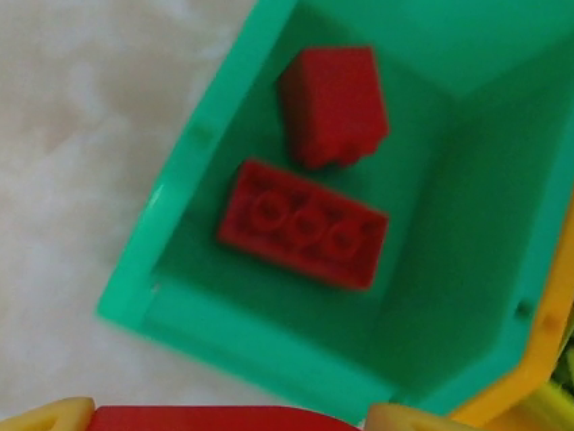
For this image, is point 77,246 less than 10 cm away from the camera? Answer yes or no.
No.
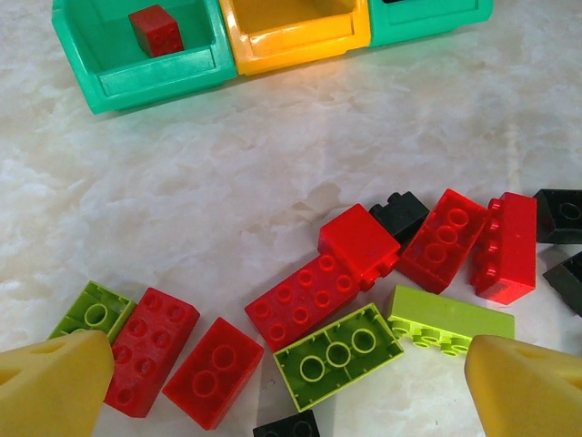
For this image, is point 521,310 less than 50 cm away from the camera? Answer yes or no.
Yes.
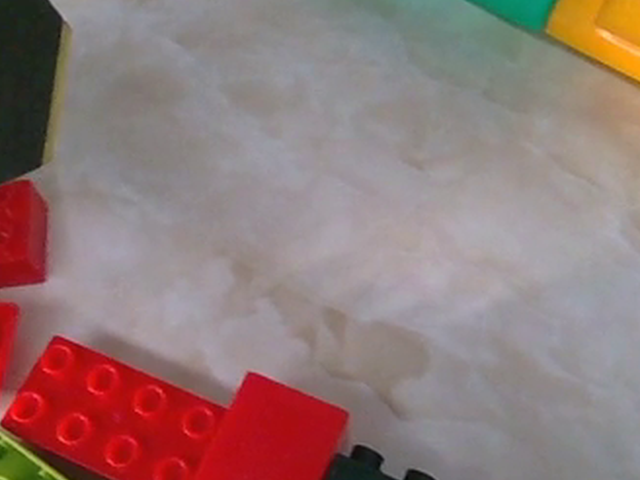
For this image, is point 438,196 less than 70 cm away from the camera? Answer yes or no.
Yes.
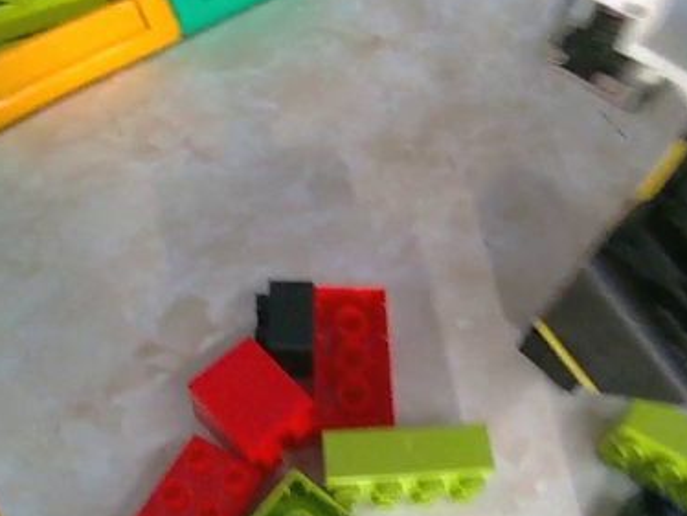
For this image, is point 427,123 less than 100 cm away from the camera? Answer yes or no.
Yes.
